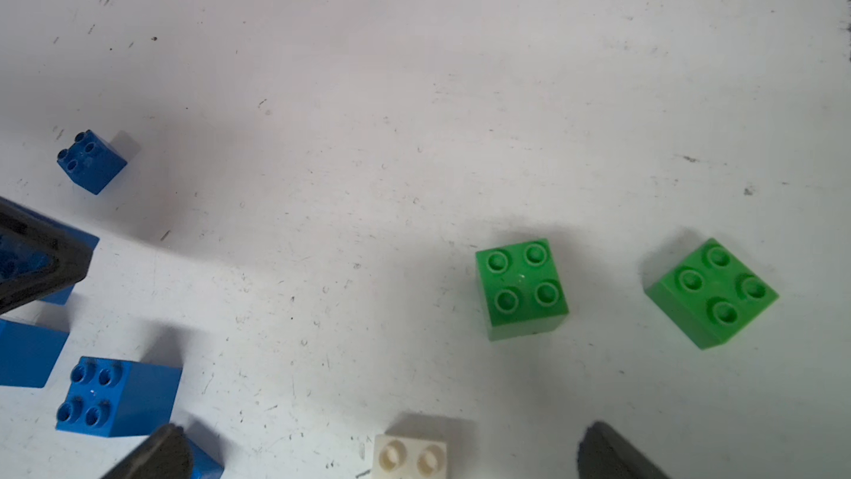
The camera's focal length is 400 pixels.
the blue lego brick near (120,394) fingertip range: 0.159 m
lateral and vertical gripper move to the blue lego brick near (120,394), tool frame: left: 0.126 m, down: 0.067 m
